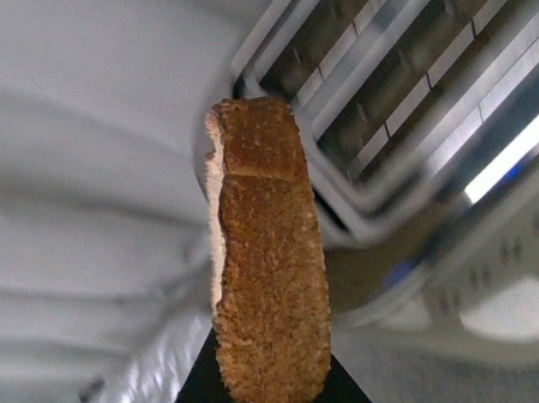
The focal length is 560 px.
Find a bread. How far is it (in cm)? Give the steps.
Pixel: (270, 286)
Endpoints: (213, 310), (327, 304)
Apparent span = √((327 − 213)² + (310 − 304)²) = 114 px
Physical span ≈ 1.6 cm
Depth = focal length × physical span ÷ apparent span = 560 × 1.6 ÷ 114 = 7.9 cm
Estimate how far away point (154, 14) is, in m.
0.354
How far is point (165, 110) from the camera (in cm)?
39.2
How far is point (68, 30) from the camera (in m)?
0.333
